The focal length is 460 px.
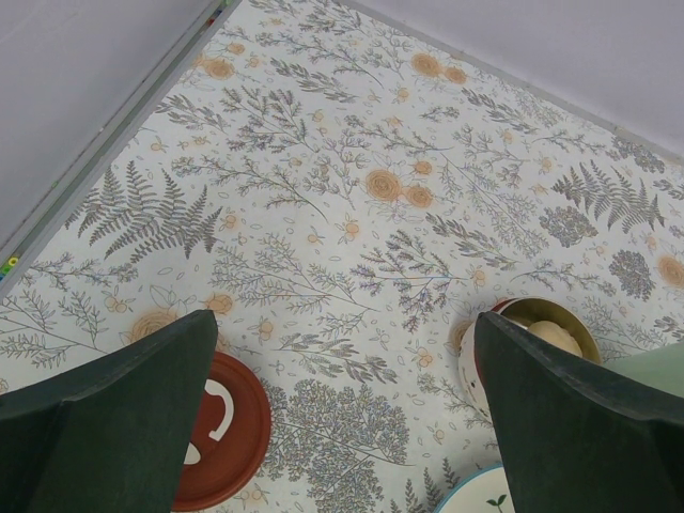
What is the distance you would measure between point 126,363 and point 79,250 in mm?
345

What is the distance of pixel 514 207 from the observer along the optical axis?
51.4cm

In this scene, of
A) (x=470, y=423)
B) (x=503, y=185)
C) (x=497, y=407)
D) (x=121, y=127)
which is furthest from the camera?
(x=503, y=185)

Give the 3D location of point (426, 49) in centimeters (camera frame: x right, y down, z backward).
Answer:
(11.1, -26.9, -59.6)

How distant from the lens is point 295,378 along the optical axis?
0.385m

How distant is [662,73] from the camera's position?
559mm

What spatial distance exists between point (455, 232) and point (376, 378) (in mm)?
180

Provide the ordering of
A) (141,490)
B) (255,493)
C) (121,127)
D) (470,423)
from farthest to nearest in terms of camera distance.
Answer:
(121,127)
(470,423)
(255,493)
(141,490)

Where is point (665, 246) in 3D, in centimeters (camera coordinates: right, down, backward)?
(39.0, -1.2, -54.0)

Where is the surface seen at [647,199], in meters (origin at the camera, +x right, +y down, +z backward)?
(0.386, -0.072, -0.568)

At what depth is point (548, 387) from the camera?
94 mm

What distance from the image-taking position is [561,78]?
0.612 m

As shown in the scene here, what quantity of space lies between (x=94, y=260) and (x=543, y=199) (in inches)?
18.53

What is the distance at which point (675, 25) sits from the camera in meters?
0.511

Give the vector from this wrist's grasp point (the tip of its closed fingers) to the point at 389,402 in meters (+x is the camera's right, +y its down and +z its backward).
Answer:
(0.040, 0.105, -0.243)

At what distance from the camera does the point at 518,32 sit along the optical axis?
0.585m

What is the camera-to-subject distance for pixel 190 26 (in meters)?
0.547

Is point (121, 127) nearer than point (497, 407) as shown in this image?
No

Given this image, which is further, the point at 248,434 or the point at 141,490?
the point at 248,434

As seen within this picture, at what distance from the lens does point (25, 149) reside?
1.314 feet

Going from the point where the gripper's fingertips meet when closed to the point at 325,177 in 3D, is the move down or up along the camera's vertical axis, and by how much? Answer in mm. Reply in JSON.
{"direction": "up", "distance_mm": 101}

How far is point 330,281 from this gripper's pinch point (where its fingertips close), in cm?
28.0

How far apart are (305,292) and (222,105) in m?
0.224

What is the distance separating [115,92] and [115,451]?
1.594 ft

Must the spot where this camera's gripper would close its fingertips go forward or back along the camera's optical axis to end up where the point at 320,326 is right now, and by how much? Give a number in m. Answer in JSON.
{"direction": "forward", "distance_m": 0.259}

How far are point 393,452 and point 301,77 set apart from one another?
1.338 feet

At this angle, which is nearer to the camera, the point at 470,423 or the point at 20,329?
the point at 20,329
